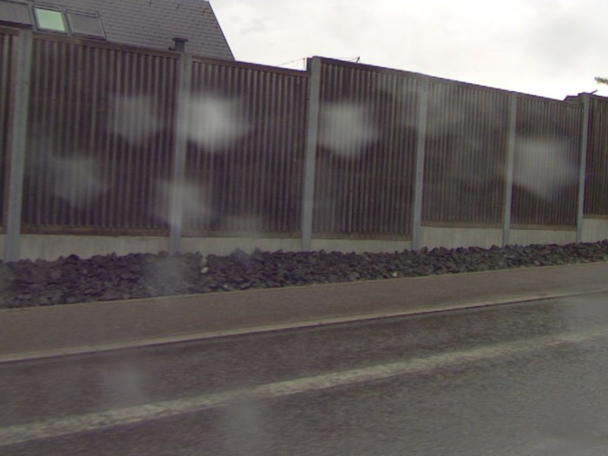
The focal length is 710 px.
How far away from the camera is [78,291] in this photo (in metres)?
7.16

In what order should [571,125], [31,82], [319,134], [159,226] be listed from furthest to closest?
[571,125], [319,134], [159,226], [31,82]

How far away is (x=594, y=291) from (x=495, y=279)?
1.17 meters

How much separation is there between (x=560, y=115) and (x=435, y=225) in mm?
4228

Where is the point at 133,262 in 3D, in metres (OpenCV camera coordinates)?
(-2.22, 0.45, 9.00)

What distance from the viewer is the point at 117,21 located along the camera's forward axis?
26917mm

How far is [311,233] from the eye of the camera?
1135 cm

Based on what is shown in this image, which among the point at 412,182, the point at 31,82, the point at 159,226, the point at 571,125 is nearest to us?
the point at 31,82

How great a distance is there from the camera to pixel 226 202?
34.1 ft

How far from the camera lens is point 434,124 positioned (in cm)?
1285

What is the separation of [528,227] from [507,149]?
5.43ft

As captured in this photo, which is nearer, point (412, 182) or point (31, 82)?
point (31, 82)

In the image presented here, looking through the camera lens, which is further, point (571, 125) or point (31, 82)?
point (571, 125)

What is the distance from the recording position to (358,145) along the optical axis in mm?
11806

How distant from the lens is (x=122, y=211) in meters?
9.38

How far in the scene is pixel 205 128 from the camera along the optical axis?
1005 centimetres

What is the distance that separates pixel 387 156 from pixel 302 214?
1.97m

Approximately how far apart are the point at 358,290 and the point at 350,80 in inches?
162

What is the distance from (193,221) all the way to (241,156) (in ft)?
3.97

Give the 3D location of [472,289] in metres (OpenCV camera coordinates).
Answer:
(2.07, 0.72, 9.47)

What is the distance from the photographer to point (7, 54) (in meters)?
8.21

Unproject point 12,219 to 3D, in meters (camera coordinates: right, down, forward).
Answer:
(-3.66, -0.08, 8.45)

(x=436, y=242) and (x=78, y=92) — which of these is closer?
(x=78, y=92)
